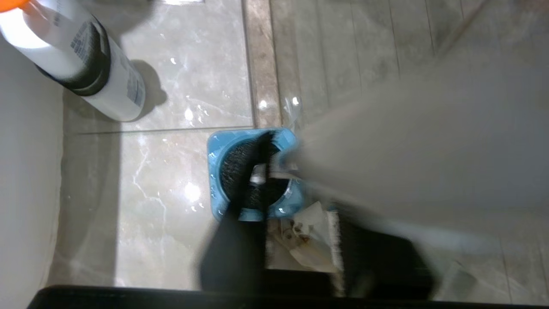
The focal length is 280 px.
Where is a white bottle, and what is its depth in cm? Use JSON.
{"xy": [81, 60], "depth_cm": 28.0}
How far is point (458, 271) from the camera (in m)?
0.51
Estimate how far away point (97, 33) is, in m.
0.30
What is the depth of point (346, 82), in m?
0.51
